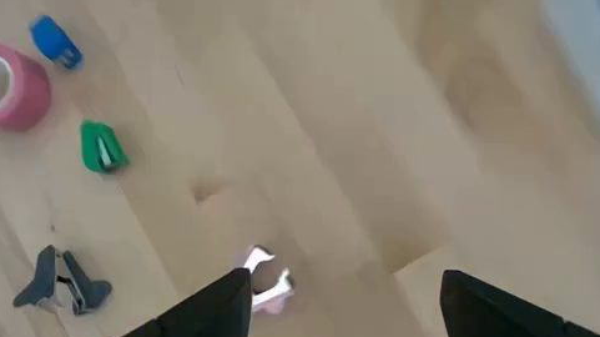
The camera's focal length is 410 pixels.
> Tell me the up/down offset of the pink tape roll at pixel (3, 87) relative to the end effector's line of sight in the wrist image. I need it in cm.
4.1 cm up.
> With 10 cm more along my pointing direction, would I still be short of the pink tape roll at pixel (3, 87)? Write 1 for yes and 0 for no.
1
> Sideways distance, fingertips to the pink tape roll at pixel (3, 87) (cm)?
25.3 cm left.
